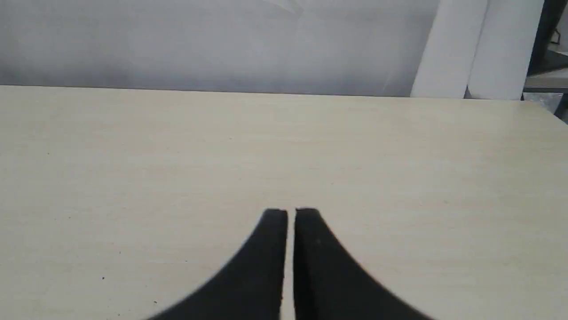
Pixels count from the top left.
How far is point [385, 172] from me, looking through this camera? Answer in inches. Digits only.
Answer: 19.5
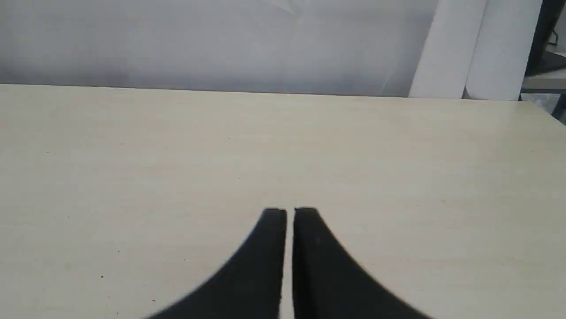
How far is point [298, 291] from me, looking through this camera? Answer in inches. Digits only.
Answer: 3.8
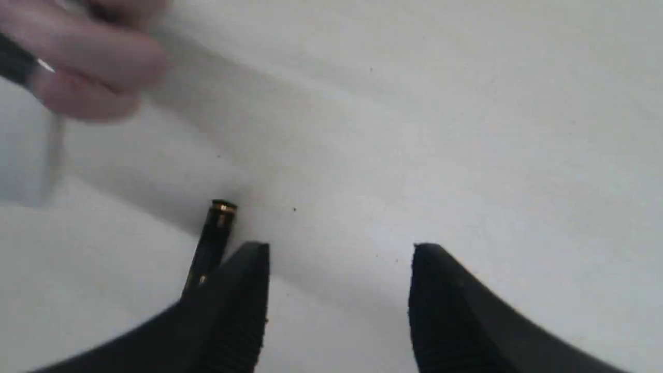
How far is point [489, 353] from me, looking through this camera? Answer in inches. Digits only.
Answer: 2.7
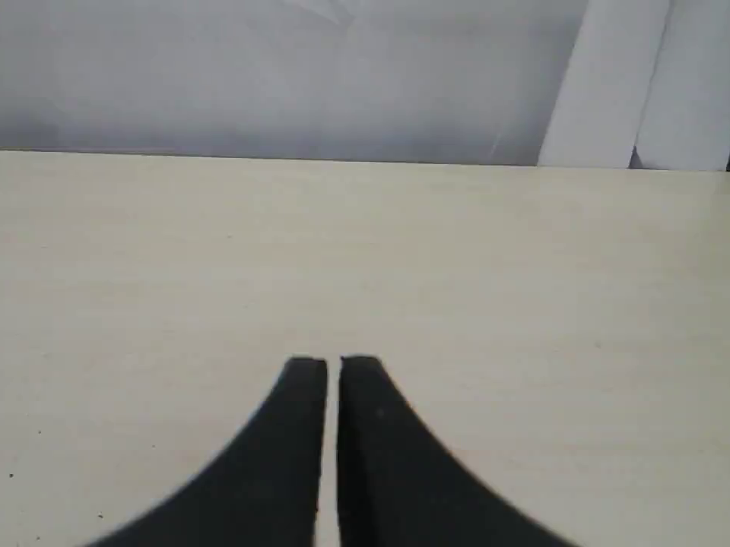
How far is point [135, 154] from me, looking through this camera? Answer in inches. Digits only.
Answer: 26.1
